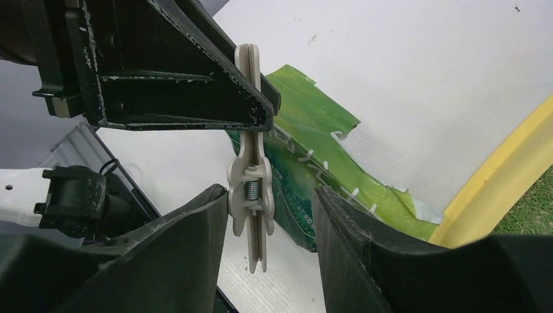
From where the picture was taken, point (431, 75) is about four hundred thirty-eight millimetres away.
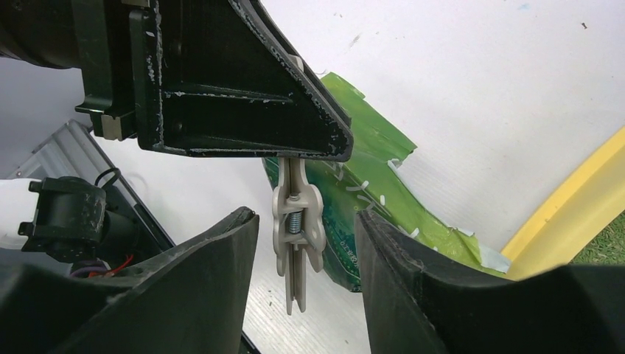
From where the picture was taken, point (140, 22) is about one hundred one millimetres away.
